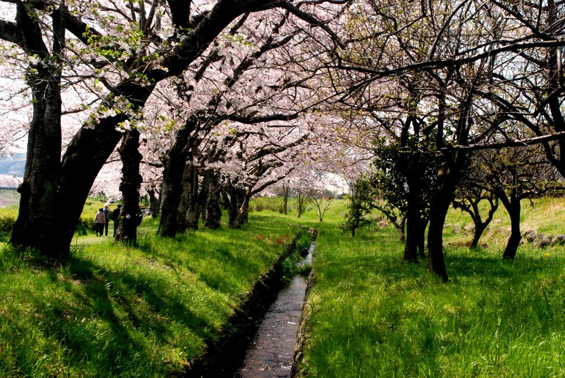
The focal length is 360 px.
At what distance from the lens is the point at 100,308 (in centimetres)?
508

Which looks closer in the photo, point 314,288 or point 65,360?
point 65,360

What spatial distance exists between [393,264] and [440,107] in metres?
4.99

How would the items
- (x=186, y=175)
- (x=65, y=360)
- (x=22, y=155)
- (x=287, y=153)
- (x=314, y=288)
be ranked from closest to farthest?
(x=65, y=360)
(x=314, y=288)
(x=22, y=155)
(x=186, y=175)
(x=287, y=153)

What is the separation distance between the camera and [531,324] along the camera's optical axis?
447cm

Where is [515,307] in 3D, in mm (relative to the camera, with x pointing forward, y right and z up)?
(5246, 3386, -1727)

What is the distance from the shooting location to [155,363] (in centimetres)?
475

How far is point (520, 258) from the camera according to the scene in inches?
421

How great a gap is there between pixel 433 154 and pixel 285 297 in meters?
5.93

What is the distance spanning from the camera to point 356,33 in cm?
671

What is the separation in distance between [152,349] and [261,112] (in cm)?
1078

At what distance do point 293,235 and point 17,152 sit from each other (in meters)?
15.7

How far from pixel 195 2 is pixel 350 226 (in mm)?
16235

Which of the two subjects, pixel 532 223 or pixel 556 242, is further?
pixel 532 223

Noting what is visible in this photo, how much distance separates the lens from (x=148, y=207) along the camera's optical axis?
52406 mm

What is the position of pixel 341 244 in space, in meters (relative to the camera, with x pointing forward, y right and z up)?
(18.84, 3.07, -2.91)

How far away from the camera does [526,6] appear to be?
18.2 feet

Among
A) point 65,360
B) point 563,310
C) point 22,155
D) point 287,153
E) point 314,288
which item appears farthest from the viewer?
point 287,153

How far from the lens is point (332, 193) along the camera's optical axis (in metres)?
72.2

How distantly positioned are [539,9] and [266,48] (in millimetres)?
7004

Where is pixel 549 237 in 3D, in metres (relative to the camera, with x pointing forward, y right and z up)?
(13.58, 10.07, -1.83)

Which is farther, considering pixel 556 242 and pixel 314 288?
pixel 556 242

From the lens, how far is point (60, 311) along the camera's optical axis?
15.1 ft
